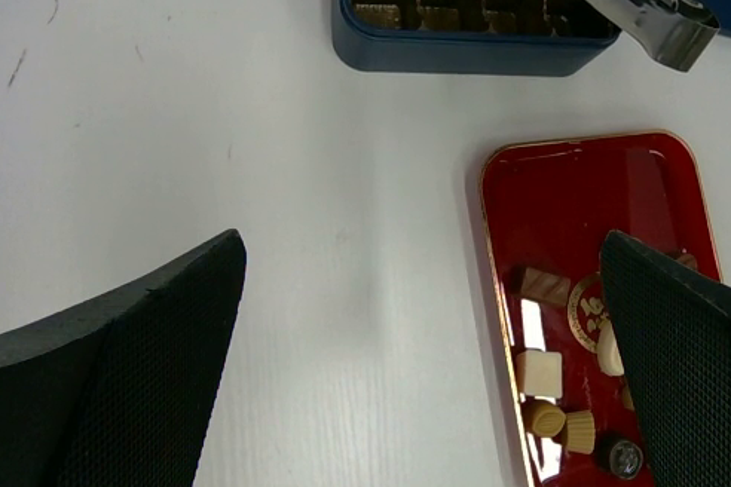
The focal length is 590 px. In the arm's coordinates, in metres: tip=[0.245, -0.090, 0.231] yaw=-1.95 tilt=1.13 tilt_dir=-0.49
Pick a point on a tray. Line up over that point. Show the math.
Tray: pixel (554, 196)
Spot straight below the gripper: (337, 291)
Gap right in the image ≈ 0.144 m
Gap up in the image ≈ 0.066 m
Image right, in the arm's axes = (cos(yaw), sin(yaw)) = (cos(-1.95), sin(-1.95)) = (-0.370, -0.929)
Image up, in the arm's axes = (-sin(yaw), cos(yaw)) = (0.929, -0.370)
Move = gap right × image right + gap up × image up = 0.144 × (-0.370, -0.929) + 0.066 × (0.929, -0.370) = (0.008, -0.158) m
Goal = tip + move = (0.245, -0.090) + (0.008, -0.158) = (0.253, -0.248) m
Length of the move = √(0.008² + (-0.158)²) = 0.158 m
Lined up before the move (within 0.02 m)? 0.158 ≥ 0.02, so no
